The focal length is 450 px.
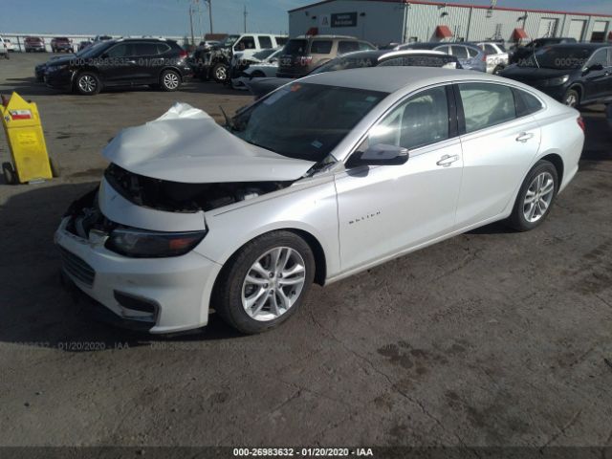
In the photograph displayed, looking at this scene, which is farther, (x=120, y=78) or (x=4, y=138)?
(x=120, y=78)

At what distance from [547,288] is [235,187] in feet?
8.52

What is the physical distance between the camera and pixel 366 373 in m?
2.68

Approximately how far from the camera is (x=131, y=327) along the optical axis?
2.65m

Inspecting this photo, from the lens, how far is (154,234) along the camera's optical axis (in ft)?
8.42

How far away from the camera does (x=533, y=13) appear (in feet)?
132

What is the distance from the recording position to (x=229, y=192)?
2928mm

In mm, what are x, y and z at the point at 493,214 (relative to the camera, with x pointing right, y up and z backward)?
(1723, 136, -4148)

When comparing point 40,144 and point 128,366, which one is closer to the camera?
point 128,366

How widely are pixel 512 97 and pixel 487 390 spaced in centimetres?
283

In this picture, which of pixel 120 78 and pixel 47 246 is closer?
pixel 47 246

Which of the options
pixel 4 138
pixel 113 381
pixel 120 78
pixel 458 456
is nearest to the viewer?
pixel 458 456

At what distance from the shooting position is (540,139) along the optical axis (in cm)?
423

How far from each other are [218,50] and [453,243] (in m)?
17.9

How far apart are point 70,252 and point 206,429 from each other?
1.42 meters

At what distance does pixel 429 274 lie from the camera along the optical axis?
3822mm

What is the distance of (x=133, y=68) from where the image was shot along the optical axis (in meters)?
15.2

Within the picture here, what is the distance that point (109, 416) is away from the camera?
2.37 m

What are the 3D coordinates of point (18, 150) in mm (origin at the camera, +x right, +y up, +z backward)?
(-3622, 995, -5703)

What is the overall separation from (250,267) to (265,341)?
1.83 feet

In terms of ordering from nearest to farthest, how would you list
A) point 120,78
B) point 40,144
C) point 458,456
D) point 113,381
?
point 458,456
point 113,381
point 40,144
point 120,78

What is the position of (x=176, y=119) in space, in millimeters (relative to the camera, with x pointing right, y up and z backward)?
(-1119, 954, -3906)

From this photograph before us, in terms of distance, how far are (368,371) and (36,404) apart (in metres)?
1.85
